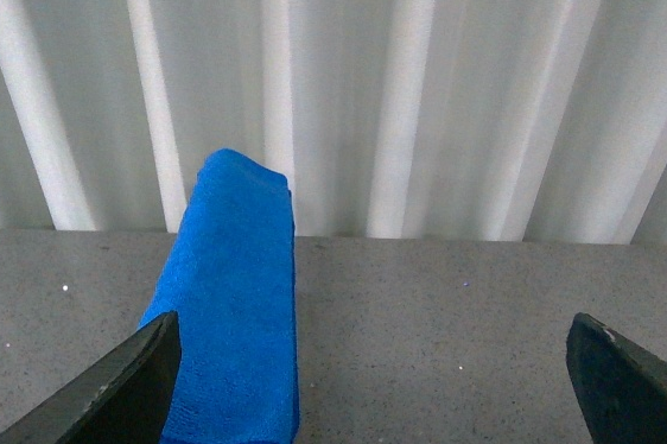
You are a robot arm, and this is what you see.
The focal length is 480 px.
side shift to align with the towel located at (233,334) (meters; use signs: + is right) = -0.067
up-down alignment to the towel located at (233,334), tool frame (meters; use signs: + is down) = 0.133
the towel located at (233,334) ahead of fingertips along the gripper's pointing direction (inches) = 5.8
